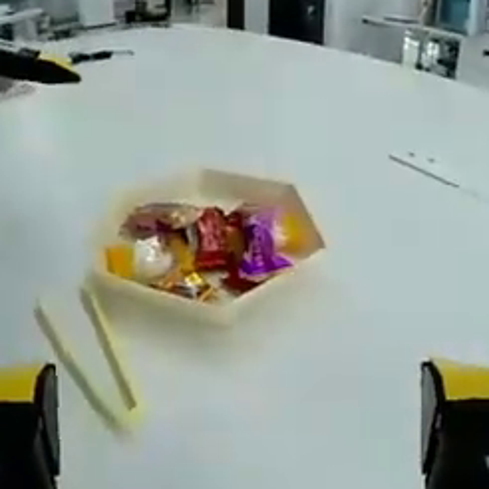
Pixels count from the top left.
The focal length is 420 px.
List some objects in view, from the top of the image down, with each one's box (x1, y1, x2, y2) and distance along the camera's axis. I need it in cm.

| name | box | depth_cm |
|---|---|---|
| hexagonal beige tray | [91, 169, 326, 326] | 46.5 |
| red wrapped candy | [189, 207, 233, 270] | 38.4 |
| purple wrapped candy | [239, 209, 292, 282] | 32.5 |
| yellow tweezers | [36, 286, 143, 433] | 23.3 |

